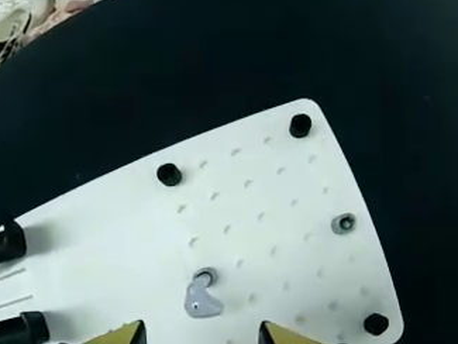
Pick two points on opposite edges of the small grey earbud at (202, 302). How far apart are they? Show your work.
Real size ≈ 2.0 cm
Edge pixels: (194, 276), (207, 317)
Size in the image = √((207 − 194)² + (317 − 276)²) = 43 px
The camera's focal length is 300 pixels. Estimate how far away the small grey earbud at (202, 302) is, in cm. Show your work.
Depth = focal length × real size ÷ size in the image = 300 × 2.0 ÷ 43 = 14.0 cm
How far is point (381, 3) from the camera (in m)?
0.179
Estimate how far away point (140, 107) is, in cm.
19.2
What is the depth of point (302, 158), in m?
0.163
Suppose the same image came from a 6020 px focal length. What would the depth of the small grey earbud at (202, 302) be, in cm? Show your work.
Depth = focal length × real size ÷ size in the image = 6020 × 2.0 ÷ 43 = 280.0 cm
